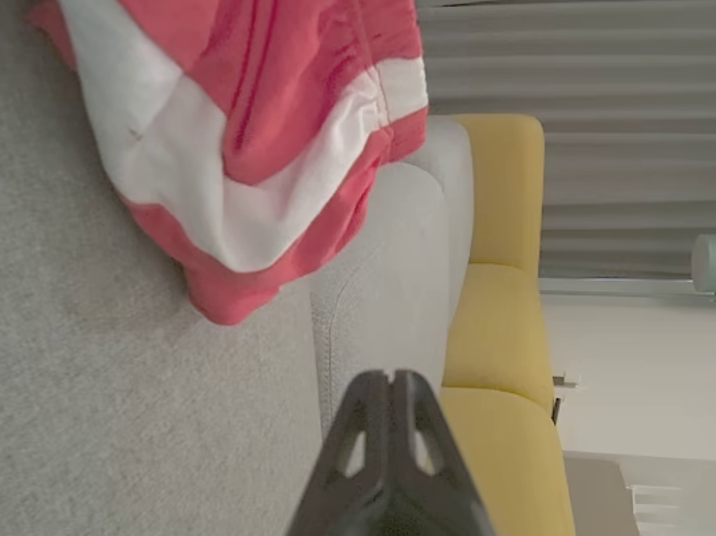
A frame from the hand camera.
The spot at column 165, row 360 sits twenty-one centimetres from the camera.
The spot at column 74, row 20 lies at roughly thirteen centimetres from the camera.
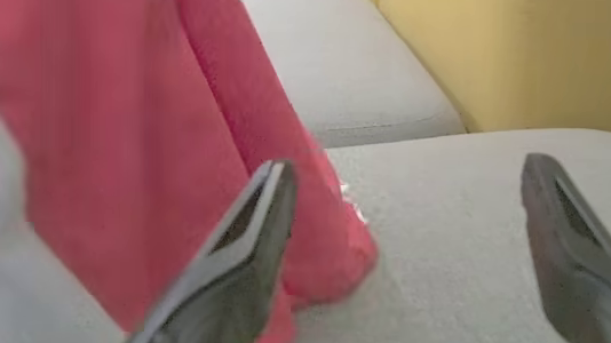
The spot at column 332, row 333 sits thirty centimetres from the camera.
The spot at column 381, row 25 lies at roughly one hundred fifteen centimetres from the camera.
